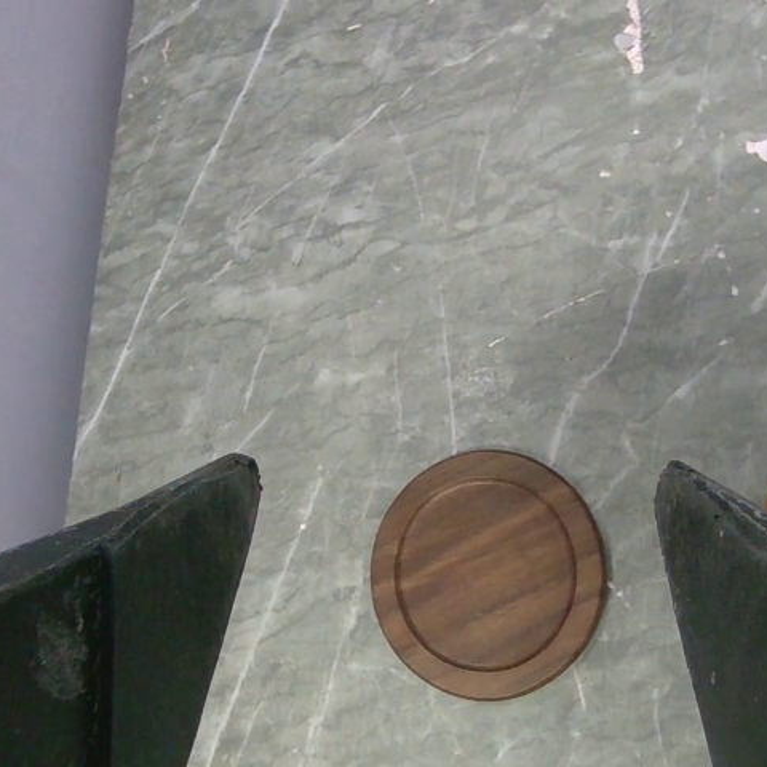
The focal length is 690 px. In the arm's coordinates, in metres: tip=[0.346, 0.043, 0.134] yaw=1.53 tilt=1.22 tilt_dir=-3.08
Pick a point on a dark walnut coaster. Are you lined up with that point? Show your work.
Dark walnut coaster: at (489, 550)
Spot straight below the gripper: (544, 529)
Error right in the picture ≈ -0.021 m
Error up in the picture ≈ -0.007 m
Picture right, in the arm's axes = (cos(yaw), sin(yaw)) = (cos(1.53), sin(1.53)) = (0.041, 0.999)
Picture up, in the arm's axes = (-sin(yaw), cos(yaw)) = (-0.999, 0.041)
Move = error right * picture right + error up * picture up = -0.021 * (0.041, 0.999) + (-0.007) * (-0.999, 0.041) = (0.006, -0.021) m
Goal = tip + move = (0.346, 0.043) + (0.006, -0.021) = (0.352, 0.022) m
Length of the move = sqrt(0.006^2 + (-0.021)^2) = 0.022 m
Lined up (within 0.02 m)? 0.022 >= 0.02, so no
